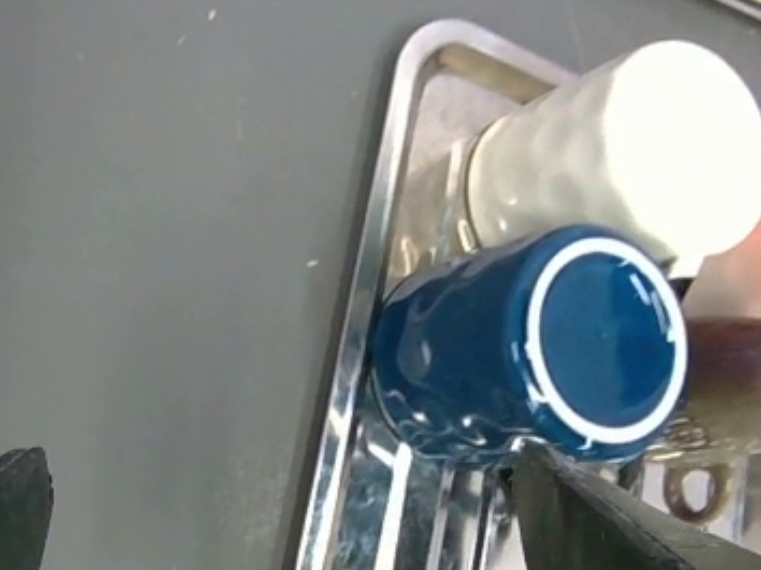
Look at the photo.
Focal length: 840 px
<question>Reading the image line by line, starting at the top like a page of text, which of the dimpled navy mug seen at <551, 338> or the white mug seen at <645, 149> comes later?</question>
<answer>The dimpled navy mug</answer>
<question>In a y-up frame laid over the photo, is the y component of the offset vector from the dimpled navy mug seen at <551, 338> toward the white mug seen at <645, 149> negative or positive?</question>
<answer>Positive</answer>
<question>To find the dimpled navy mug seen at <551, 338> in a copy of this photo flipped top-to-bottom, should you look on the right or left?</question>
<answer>Right</answer>
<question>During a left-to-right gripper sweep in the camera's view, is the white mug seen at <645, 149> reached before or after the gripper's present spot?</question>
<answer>After</answer>
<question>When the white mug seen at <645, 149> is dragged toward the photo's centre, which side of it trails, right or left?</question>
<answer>Right</answer>
